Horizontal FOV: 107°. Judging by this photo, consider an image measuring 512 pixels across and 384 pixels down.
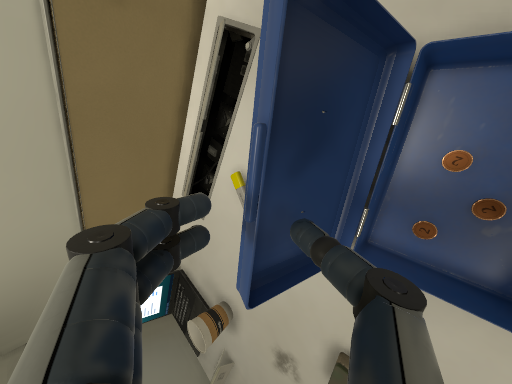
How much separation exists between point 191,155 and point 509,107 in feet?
1.914

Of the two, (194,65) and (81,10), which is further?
(194,65)

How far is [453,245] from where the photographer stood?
230mm

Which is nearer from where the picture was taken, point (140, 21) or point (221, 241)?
point (140, 21)

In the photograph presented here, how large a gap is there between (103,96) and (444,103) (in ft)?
1.953

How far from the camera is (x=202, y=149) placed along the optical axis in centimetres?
60.4

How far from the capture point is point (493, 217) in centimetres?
20.4

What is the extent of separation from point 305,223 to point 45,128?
0.599 m

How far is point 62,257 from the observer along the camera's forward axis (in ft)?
2.056

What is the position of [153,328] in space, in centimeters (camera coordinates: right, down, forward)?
(-49.4, 65.7, 91.3)

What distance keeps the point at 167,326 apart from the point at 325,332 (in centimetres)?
89.2

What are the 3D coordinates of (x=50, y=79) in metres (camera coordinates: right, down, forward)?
(-0.412, -0.226, 0.380)

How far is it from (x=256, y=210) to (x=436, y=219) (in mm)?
246

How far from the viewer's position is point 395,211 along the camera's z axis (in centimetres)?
26.2

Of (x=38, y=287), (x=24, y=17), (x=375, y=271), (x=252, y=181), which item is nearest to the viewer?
(x=375, y=271)

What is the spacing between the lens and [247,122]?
0.406 metres

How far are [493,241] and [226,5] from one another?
56.7 centimetres

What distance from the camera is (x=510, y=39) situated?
0.156 meters

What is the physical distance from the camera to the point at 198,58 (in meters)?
0.468

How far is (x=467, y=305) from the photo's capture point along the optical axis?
202 millimetres

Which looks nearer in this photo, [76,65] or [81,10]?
[81,10]

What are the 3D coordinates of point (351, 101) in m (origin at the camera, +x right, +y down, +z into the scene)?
(0.098, -0.093, 0.194)

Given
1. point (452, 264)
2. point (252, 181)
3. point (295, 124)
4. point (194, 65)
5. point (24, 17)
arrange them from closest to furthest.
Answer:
point (252, 181), point (295, 124), point (452, 264), point (24, 17), point (194, 65)
